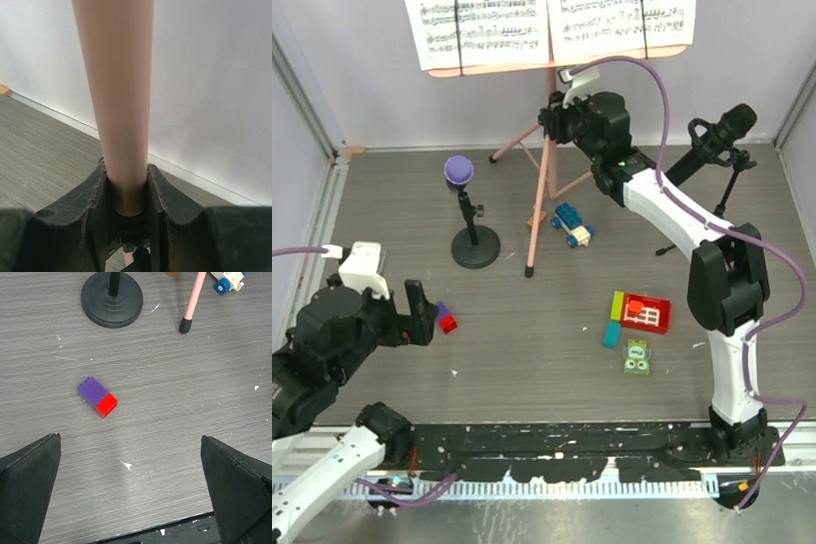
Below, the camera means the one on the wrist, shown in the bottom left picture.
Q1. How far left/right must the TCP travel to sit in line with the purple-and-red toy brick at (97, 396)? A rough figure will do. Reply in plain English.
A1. The TCP must translate sideways to align with the purple-and-red toy brick at (97, 396), by 5cm left.

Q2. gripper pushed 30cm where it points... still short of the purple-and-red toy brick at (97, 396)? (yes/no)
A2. no

